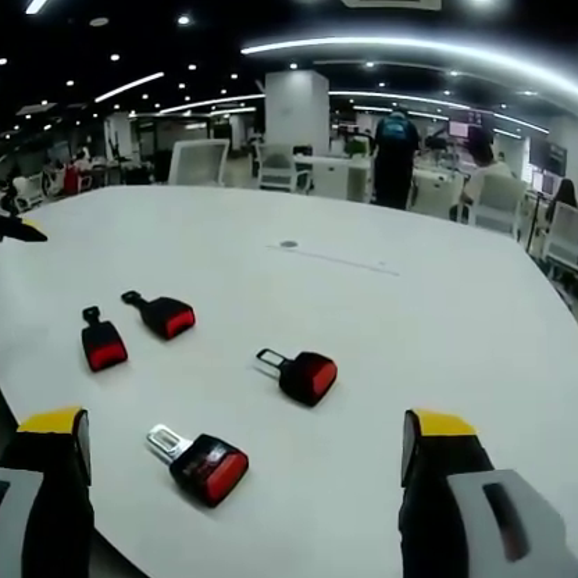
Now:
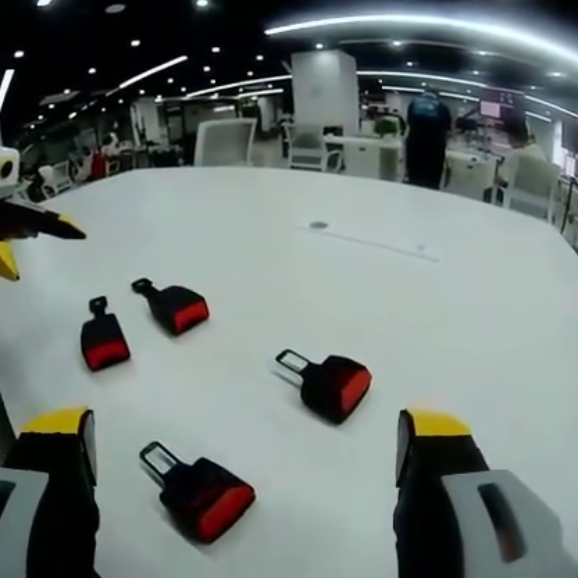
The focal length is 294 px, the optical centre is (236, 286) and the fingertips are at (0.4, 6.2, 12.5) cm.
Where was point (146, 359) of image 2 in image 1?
[141, 361]
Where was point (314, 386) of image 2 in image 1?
[290, 377]
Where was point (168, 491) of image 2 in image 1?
[176, 463]
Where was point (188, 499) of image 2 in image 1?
[195, 467]
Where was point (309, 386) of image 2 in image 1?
[285, 378]
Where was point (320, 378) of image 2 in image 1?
[294, 370]
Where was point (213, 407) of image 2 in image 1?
[205, 398]
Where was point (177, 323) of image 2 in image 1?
[168, 328]
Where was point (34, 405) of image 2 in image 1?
[36, 404]
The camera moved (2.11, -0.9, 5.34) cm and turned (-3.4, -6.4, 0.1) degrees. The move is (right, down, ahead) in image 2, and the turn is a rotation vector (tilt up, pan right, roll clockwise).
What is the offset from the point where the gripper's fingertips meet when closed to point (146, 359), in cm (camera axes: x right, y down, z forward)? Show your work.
In image 1: (141, 361)
Lens distortion: small
With the camera's turn undone = (141, 361) rotated by (3.4, 6.4, -0.1) degrees = (177, 341)
Disparity in x = 177 - 146 = 31 px
Pixels from centre = 177 - 236 = -59 px
Depth = (focal length * move right - pixels from centre * move ahead) / disparity = (294 * 2.11 - (-59) * 5.34) / 31 = (620.34 - (-315.06)) / 31 = 935.4 / 31 = 30.2 cm
Right of the camera ~ -9.8 cm
Down from the camera ~ 7.9 cm
Offset = (right, down, depth) - fingertips = (-9.8, 7.9, 30.2) - (0.4, 6.2, 12.5) = (-10.2, 1.7, 17.7) cm
Would closing now pinch that exact spot? no
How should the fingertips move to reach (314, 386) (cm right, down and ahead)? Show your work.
In image 1: (290, 377)
Lens distortion: too large to triangulate
Estimated depth ~ 22.5 cm
Right of the camera ~ 6.4 cm
Down from the camera ~ 8.2 cm
Offset = (right, down, depth) - fingertips = (6.4, 8.2, 22.5) - (0.4, 6.2, 12.5) = (6.0, 2.0, 10.0) cm
Would closing now pinch that exact spot? no
